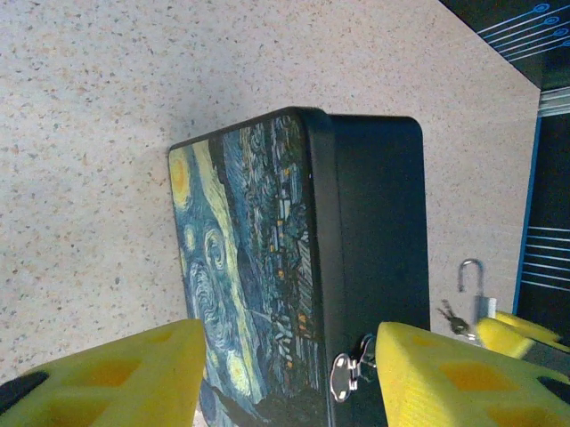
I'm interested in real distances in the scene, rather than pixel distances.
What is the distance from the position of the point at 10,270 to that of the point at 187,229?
0.118 metres

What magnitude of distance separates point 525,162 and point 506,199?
0.327 feet

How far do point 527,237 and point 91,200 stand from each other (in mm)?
778

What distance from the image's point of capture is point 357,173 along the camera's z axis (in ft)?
0.530

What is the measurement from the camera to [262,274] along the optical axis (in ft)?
0.608

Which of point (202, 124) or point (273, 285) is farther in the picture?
point (202, 124)

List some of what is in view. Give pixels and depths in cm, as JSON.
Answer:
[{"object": "metal latch", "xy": [343, 378], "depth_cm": 15.9}]

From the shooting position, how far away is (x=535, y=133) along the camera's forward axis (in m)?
0.697

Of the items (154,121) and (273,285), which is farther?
(154,121)

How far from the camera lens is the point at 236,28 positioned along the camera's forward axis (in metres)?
0.311

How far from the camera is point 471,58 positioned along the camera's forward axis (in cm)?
53.3

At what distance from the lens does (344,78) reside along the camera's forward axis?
387mm

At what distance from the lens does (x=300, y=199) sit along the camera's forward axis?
150 millimetres

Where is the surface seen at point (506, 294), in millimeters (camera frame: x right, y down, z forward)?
(418, 155, 648)

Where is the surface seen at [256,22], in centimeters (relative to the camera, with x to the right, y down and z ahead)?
(-2.6, -17.8, 32.2)

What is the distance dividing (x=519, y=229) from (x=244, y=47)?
62.8 centimetres

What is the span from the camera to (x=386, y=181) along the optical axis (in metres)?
0.175

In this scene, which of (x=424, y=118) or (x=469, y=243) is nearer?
(x=424, y=118)
